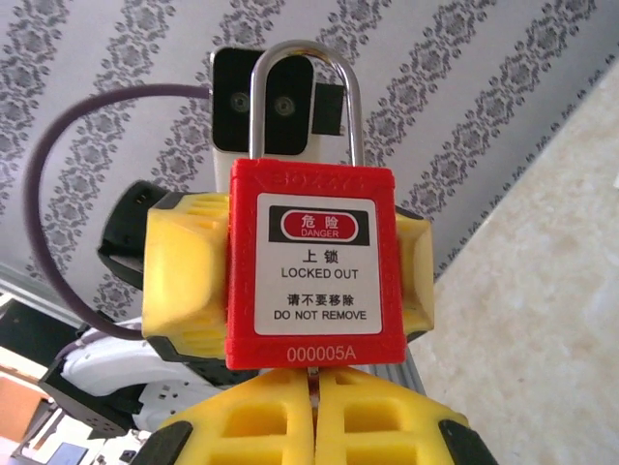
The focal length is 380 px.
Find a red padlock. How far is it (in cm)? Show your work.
Pixel: (311, 280)
Endpoints: (230, 206), (393, 200)
Span in pixels = √((393 − 230)² + (206 − 200)²) = 163 px
Actual span ≈ 3.7 cm
Distance from the camera = focal length × actual span / span in pixels = 380 × 3.7 / 163 = 8.6 cm
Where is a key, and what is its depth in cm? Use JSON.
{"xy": [311, 368], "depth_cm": 8.4}
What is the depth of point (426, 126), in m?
0.632
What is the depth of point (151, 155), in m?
0.647
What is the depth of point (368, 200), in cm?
8.7
